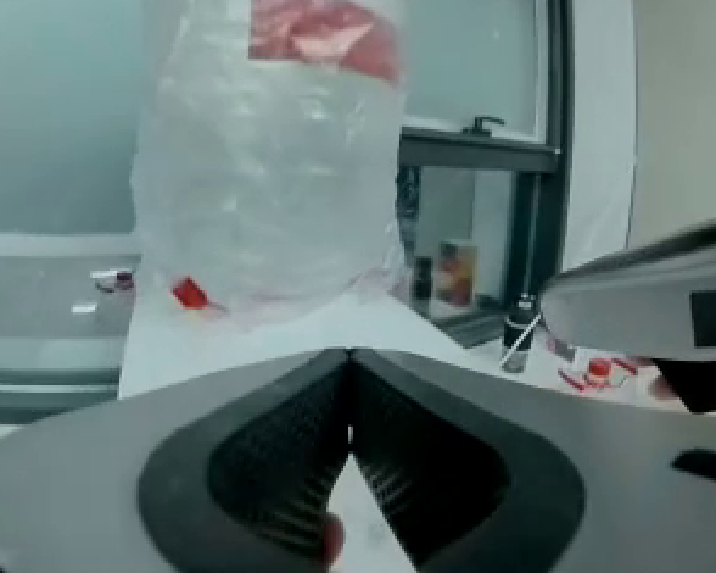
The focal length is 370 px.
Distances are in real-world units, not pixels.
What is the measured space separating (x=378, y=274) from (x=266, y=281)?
0.146m

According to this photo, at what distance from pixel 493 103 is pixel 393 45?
999 mm

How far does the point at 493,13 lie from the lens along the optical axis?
37.81 inches

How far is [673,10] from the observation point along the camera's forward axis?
28.69 inches

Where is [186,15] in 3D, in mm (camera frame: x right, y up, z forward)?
(-123, 182, 193)

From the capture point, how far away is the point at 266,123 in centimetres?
22.4

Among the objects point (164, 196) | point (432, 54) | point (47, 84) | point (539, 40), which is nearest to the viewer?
point (164, 196)

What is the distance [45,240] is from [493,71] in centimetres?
135.3

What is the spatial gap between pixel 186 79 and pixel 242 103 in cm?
4.6

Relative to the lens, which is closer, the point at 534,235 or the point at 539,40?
the point at 539,40

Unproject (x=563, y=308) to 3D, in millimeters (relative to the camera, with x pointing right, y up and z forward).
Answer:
(86, -13, 148)

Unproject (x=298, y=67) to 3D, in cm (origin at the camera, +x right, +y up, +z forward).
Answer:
(-4.1, 14.7, 21.6)

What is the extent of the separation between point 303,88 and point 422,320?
0.889 feet

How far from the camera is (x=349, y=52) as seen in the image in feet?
0.747

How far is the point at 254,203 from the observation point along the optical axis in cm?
24.8

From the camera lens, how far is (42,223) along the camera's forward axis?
62.5 centimetres

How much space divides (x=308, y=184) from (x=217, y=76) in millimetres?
100

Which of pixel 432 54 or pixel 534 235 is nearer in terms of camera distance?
pixel 432 54

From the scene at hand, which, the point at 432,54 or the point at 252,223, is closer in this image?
the point at 252,223

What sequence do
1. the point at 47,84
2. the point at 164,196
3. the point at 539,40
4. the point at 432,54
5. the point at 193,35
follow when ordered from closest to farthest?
the point at 193,35
the point at 164,196
the point at 47,84
the point at 432,54
the point at 539,40

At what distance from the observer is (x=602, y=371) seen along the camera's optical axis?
90.0 centimetres

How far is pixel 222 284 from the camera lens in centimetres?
28.5

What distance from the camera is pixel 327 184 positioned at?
10.47 inches
